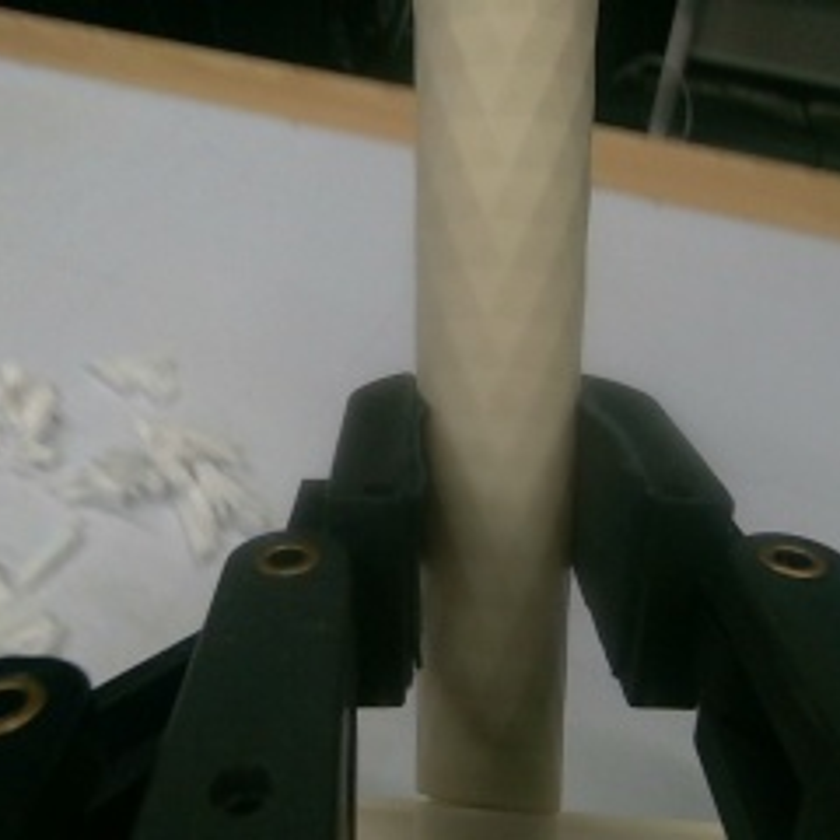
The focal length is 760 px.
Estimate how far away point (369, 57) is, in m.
1.74
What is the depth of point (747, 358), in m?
0.29
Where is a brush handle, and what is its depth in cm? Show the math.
Location: (498, 351)
Edge pixels: (428, 407), (572, 407)
Apparent span = 572 - 428 = 144 px
True span ~ 1.8 cm
Distance from the camera = focal length * true span / apparent span = 760 * 1.8 / 144 = 9.5 cm
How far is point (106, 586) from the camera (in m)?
0.22
